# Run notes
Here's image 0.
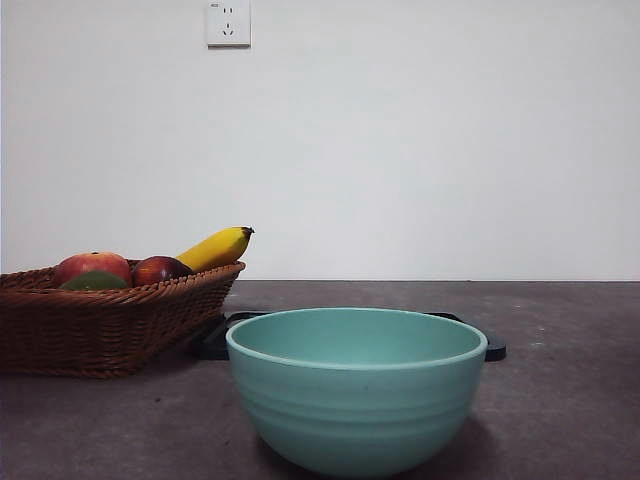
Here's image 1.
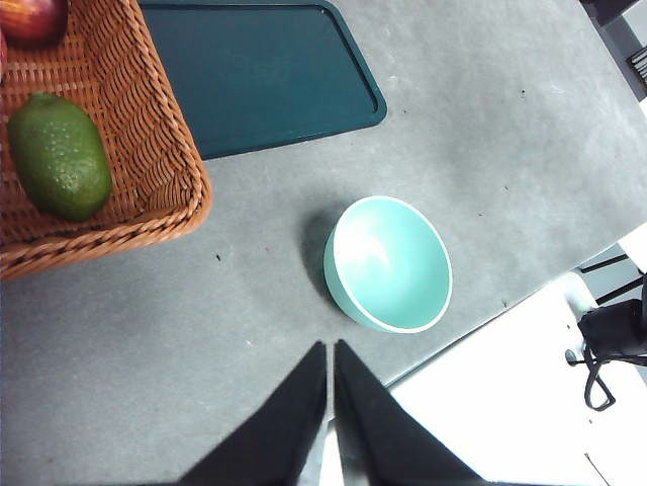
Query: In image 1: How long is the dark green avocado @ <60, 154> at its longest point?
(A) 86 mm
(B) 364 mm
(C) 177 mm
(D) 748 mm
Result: (A)
